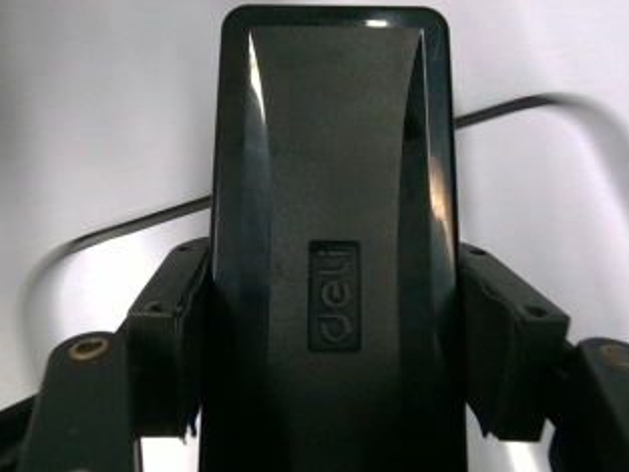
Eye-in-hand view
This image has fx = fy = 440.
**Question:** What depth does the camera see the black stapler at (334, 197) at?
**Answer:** 80 millimetres

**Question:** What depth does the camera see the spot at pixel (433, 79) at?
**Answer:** 85 millimetres

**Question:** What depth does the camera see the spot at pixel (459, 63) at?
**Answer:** 129 millimetres

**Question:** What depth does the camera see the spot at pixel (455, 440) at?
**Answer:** 72 millimetres

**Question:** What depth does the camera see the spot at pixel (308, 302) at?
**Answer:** 76 millimetres

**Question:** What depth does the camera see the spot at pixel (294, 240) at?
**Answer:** 78 millimetres

